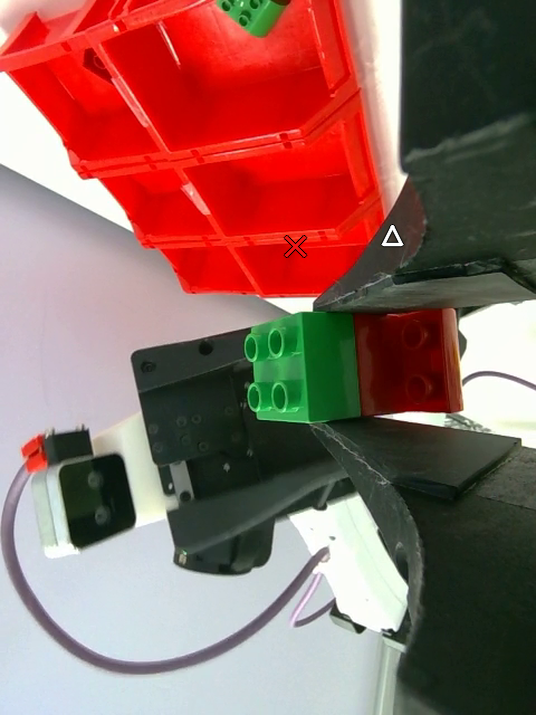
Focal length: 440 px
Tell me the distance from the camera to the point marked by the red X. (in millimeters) 613 mm.
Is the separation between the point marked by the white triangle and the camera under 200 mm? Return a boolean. True
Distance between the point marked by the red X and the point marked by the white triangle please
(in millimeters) 547 mm.
